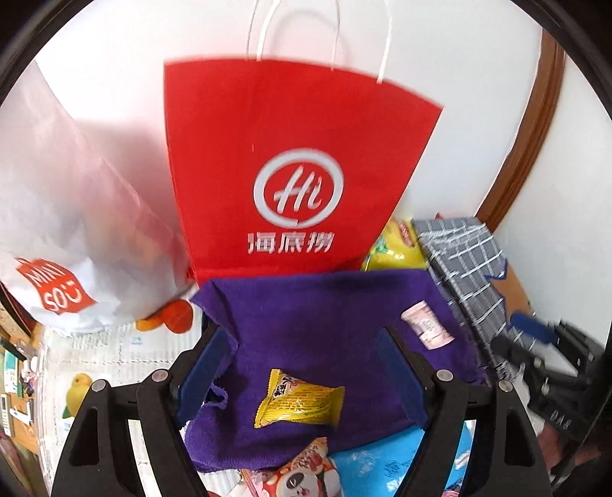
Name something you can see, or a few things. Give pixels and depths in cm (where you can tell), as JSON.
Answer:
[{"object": "pink snack packet", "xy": [427, 325], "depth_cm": 28.6}, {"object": "blue packet", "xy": [383, 463]}, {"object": "red paper bag", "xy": [291, 172], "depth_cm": 19.3}, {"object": "yellow snack packet", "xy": [300, 400], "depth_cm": 17.8}, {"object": "purple towel", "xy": [325, 325], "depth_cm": 28.8}, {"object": "panda snack packet", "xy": [302, 474]}]

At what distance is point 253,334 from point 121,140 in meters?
0.29

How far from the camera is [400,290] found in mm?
332

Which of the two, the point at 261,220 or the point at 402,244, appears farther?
the point at 402,244

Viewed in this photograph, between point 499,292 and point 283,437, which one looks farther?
point 499,292

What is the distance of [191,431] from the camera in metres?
0.15

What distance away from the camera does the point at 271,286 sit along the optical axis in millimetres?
286

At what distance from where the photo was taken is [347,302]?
0.31 m

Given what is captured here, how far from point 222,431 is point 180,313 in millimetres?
158

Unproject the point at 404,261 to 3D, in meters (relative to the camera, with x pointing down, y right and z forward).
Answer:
(-0.007, 0.164, 0.352)

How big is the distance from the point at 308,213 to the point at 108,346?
292 mm

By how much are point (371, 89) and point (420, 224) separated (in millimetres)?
302

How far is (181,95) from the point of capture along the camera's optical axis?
0.376 feet

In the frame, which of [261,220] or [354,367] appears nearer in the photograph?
[261,220]

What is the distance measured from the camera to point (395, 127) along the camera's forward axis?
168 millimetres

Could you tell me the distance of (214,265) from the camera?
10.08 inches

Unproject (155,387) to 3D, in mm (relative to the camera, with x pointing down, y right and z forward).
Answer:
(41, -49, 60)

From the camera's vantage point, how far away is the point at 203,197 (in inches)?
7.42
